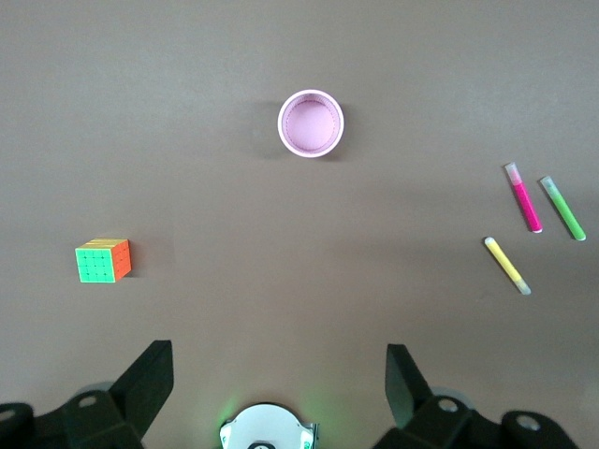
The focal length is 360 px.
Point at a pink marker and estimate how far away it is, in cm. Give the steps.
Position in the image: (520, 191)
Opposite edges: (509, 163), (538, 232)
Size in the image = √((538 − 509)² + (232 − 163)²) = 75 px
Physical size ≈ 13.1 cm
Distance from the camera = focal length × physical size / size in the image = 360 × 13.1 / 75 = 62.9 cm
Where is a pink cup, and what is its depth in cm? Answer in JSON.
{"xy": [311, 117], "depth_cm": 56.9}
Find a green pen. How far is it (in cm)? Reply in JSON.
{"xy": [547, 182], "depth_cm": 59.6}
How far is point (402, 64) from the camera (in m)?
0.558
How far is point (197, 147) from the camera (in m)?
0.597
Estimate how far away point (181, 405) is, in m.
0.728
